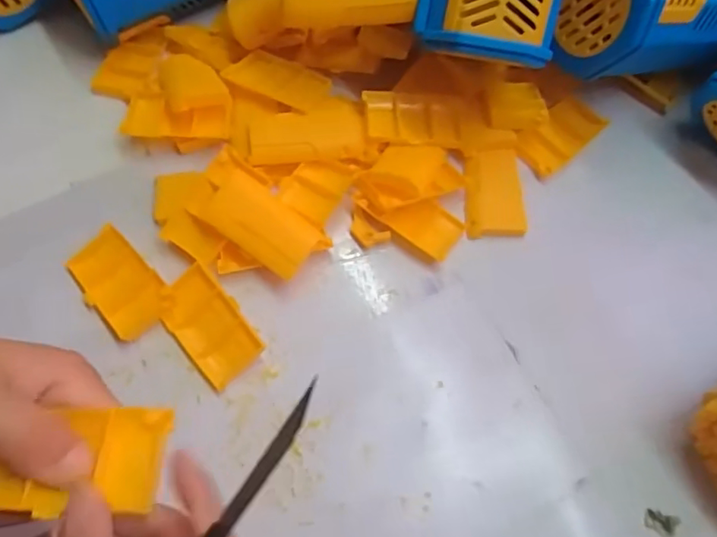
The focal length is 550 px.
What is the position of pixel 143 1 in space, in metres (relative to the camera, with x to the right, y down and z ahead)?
(-0.140, -0.174, 0.360)

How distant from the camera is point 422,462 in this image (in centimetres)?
28.0

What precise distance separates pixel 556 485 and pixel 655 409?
0.232 ft

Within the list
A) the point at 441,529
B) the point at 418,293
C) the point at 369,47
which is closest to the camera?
the point at 441,529

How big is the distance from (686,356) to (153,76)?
37.7 cm

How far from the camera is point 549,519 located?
0.269 metres

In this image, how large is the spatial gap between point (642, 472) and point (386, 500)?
0.131 m

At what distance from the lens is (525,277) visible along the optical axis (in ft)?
1.080

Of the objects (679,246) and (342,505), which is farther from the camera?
(679,246)

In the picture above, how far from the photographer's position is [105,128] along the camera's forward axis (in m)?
0.366

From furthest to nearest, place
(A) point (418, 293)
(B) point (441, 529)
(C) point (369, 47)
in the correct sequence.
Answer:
(C) point (369, 47) → (A) point (418, 293) → (B) point (441, 529)

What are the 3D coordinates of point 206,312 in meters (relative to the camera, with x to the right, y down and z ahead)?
(-0.083, 0.024, 0.303)

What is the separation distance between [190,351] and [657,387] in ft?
0.834

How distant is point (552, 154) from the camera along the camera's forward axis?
0.362 meters

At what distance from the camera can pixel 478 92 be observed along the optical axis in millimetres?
369

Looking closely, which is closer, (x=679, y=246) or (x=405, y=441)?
(x=405, y=441)

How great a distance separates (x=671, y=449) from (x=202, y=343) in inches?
9.92

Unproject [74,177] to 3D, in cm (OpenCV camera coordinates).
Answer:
(-18.0, -5.8, 34.9)

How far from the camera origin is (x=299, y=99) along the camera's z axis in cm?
35.6

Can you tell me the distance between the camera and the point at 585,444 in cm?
28.6

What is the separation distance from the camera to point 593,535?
26.6cm

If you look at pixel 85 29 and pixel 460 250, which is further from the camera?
pixel 85 29

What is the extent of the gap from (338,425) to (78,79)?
29.6cm
